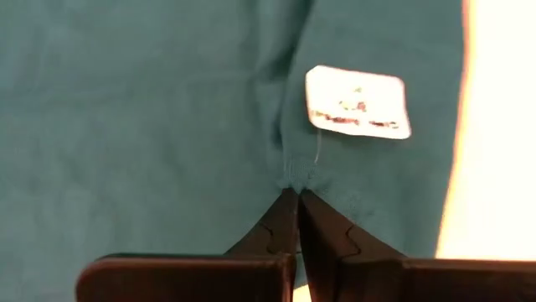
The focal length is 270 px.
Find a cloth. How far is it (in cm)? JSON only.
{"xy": [159, 135], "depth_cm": 14.6}
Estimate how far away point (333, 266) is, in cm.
6.1
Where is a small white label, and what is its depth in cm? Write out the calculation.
Position in the image: (356, 100)
Endpoints: (306, 95), (405, 110)
Apparent size = √((405 - 306)² + (110 - 95)²) = 100 px
Actual size ≈ 5.5 cm
Depth = focal length × actual size / apparent size = 270 × 5.5 / 100 = 14.8 cm
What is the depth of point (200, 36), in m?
0.150
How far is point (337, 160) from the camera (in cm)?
14.2
